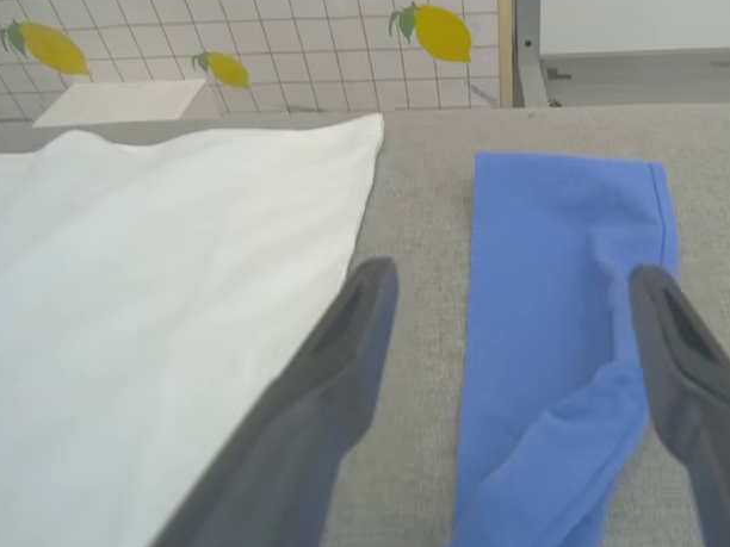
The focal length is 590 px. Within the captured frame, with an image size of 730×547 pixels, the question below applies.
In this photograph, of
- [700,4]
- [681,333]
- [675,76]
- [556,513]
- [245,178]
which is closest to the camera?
[681,333]

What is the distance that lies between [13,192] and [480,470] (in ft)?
1.074

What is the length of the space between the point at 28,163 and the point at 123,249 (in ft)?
0.454

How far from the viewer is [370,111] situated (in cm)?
94.8

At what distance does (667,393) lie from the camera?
3.09 inches

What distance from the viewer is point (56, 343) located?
294mm

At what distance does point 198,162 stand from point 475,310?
202 mm

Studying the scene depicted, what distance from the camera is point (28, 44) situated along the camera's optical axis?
975 mm

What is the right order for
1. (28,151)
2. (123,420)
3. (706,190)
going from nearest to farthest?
1. (123,420)
2. (706,190)
3. (28,151)

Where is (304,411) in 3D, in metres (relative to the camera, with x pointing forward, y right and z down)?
(0.078, -0.007, 0.017)

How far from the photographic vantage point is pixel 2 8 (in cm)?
93.6

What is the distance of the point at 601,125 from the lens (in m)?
0.361

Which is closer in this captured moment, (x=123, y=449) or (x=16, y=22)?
(x=123, y=449)

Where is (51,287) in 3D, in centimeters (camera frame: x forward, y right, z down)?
(32.0, -14.7, 0.6)

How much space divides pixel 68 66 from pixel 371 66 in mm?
471

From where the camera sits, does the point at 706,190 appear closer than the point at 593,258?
No

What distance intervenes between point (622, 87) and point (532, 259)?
2.863ft

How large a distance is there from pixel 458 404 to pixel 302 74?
78.8 cm

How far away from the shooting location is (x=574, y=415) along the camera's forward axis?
18.8 cm

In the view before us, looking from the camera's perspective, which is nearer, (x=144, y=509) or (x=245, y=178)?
(x=144, y=509)

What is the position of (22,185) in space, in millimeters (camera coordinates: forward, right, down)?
(394, -200, -54)

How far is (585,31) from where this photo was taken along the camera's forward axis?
0.944 meters

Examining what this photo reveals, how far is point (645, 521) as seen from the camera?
189 millimetres
